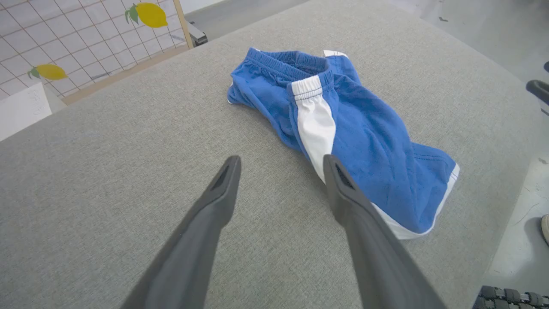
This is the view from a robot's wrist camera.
The distance between the camera and the gathered waistband @ (291, 62) comes out to 26.8 cm.
In terms of distance to the camera, between the spot at pixel (476, 166) and the spot at pixel (227, 243) the larger belongs to the spot at pixel (476, 166).
By my estimate, the spot at pixel (185, 199) is 19.5 cm from the camera.
The spot at pixel (298, 201) appears at a camera distance of 20.6 cm.
